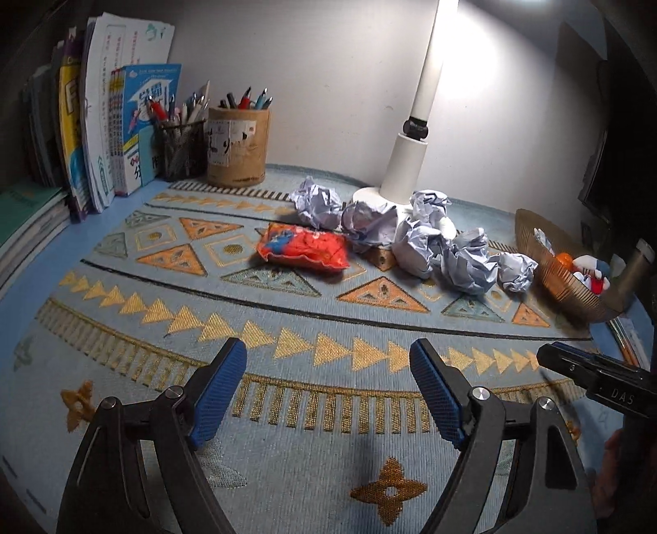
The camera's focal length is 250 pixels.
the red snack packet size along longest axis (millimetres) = 83
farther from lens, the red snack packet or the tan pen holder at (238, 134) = tan pen holder
